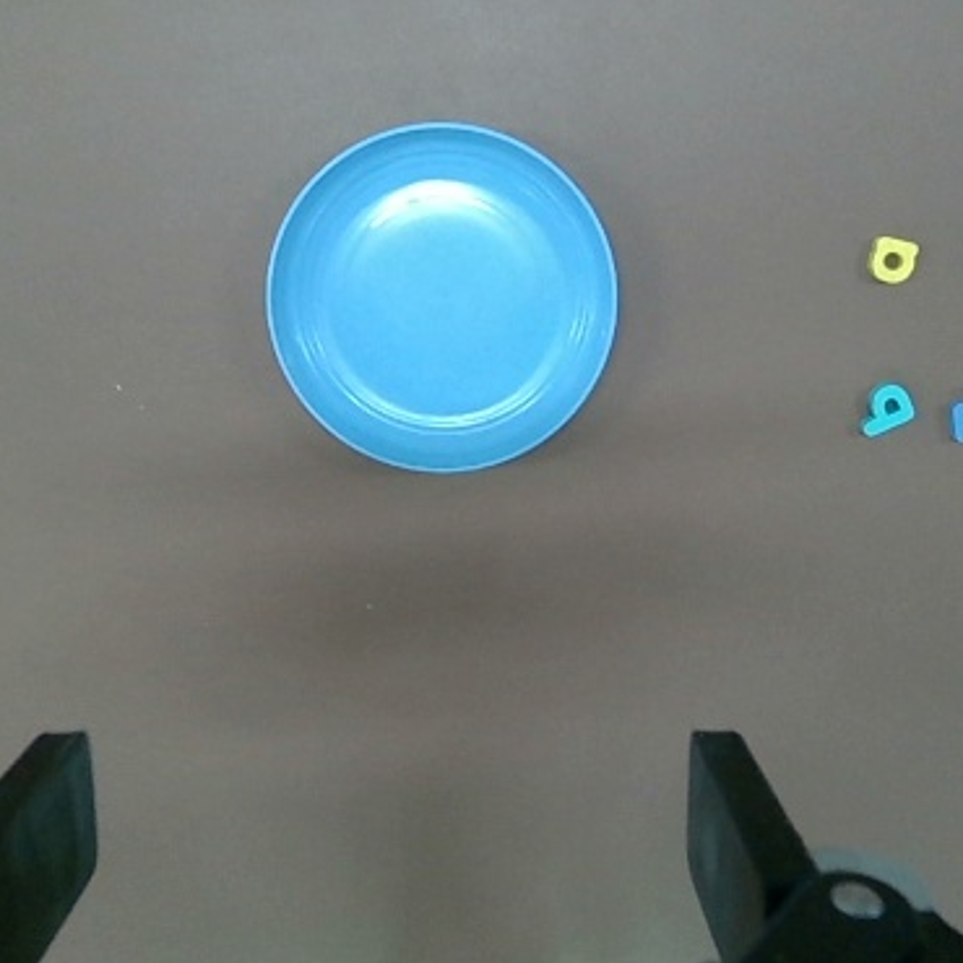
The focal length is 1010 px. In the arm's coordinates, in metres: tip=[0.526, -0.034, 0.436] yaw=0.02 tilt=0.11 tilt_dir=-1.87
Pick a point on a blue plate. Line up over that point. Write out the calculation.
Blue plate: at (443, 298)
Spot straight below the gripper: (465, 339)
Offset right in the image ≈ -0.013 m
Offset up in the image ≈ 0.024 m
Image right, in the arm's axes = (cos(yaw), sin(yaw)) = (cos(0.02), sin(0.02)) = (1.000, 0.020)
Image up, in the arm's axes = (-sin(yaw), cos(yaw)) = (-0.020, 1.000)
Move = offset right × image right + offset up × image up = -0.013 × (1.000, 0.020) + 0.024 × (-0.020, 1.000) = (-0.013, 0.024) m
New position = tip + move = (0.526, -0.034) + (-0.013, 0.024) = (0.513, -0.010) m
Distance to move = √((-0.013)² + 0.024²) = 0.027 m
Already lined up (within 0.02 m)? 0.027 ≥ 0.02, so no
